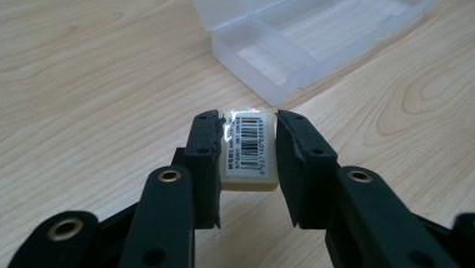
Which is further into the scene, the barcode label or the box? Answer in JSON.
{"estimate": "box"}

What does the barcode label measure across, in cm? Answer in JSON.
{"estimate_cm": 1.5}

